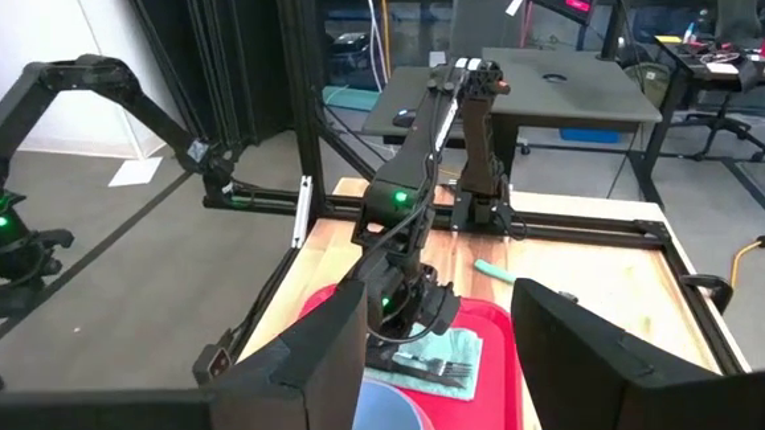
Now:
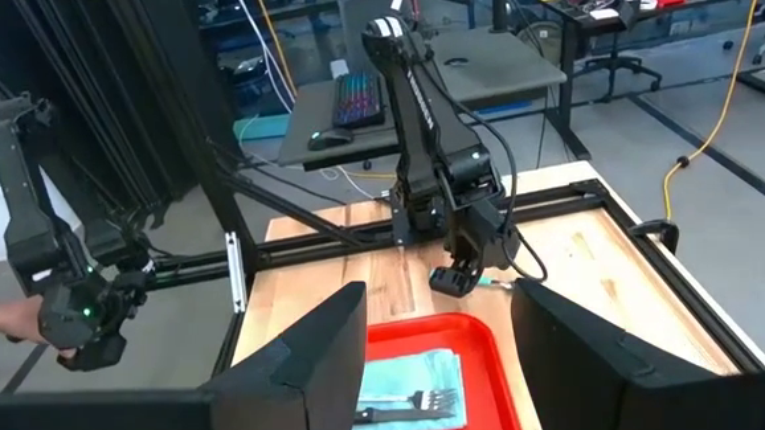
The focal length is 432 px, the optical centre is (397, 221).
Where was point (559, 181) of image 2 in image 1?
[624, 215]
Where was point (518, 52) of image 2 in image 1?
[619, 83]
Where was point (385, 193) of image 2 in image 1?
[453, 182]
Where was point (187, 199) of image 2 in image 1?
[263, 145]
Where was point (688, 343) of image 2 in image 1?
hidden
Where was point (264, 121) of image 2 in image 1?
[352, 92]
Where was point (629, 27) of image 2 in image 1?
[745, 88]
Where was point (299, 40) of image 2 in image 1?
[404, 25]
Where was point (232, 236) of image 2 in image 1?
[307, 179]
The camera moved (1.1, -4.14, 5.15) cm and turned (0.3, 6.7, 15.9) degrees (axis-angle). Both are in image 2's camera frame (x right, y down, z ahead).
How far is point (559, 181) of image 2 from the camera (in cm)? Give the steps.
Match in image 1: (624, 215)
Lens distortion: small
Without the rotation = (624, 215) rotated by (-0.3, -6.7, -15.9) degrees = (554, 165)
Disparity in y = 165 − 181 = -16 px
Pixels from centre = 165 − 221 = -56 px
Depth = (focal length × move down − pixels from centre × move ahead) ÷ disparity = (432 × (-4.14) − (-56) × 5.15) ÷ (-16) = (-1788.48 − (-288.4)) ÷ (-16) = -1500.08 ÷ (-16) = 93.8 cm
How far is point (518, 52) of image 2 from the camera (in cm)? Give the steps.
Match in image 1: (619, 83)
Lens distortion: small
Without the rotation = (619, 83) rotated by (-0.3, -6.7, -15.9) degrees = (516, 45)
Disparity in y = 45 − 52 = -7 px, too small to triangulate
Estimated depth ≈ 127.6 cm
